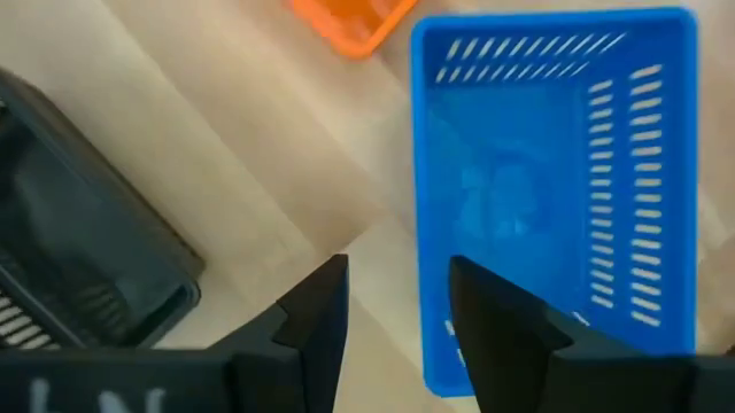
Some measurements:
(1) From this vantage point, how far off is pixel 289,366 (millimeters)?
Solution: Its depth is about 48mm.
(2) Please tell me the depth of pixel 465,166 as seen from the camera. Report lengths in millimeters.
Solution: I'd estimate 200mm.
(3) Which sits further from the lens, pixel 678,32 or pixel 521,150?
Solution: Looks like pixel 521,150.
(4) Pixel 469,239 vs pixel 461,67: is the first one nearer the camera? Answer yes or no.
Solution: No.
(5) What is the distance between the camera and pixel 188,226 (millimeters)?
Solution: Roughly 200mm.
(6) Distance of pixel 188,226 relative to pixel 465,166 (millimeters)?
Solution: Looks like 152mm.
